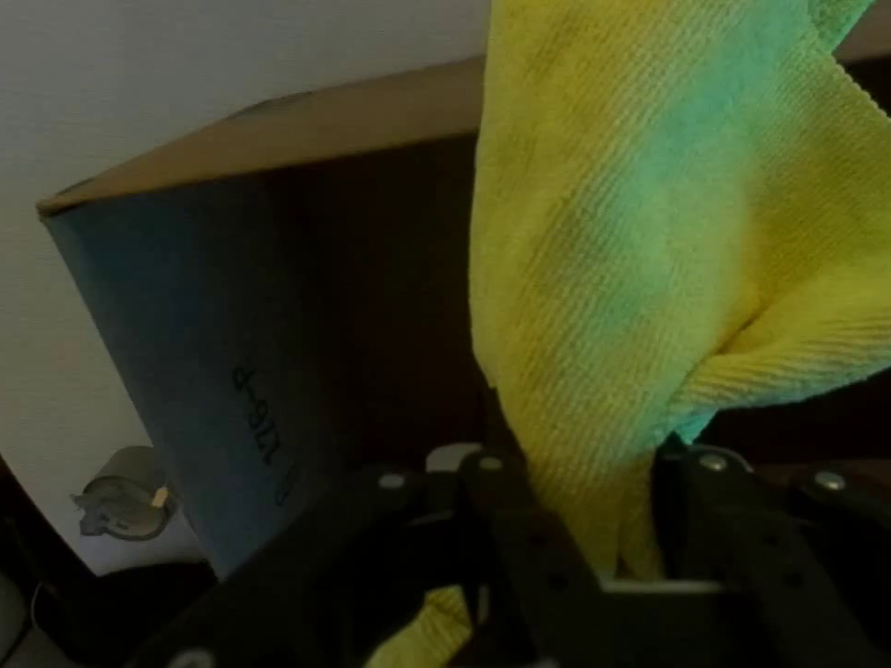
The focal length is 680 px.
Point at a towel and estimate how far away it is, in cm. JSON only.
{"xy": [631, 233], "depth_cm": 13.6}
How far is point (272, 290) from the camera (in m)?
0.47
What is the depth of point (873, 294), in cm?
14.1
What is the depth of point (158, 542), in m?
0.76
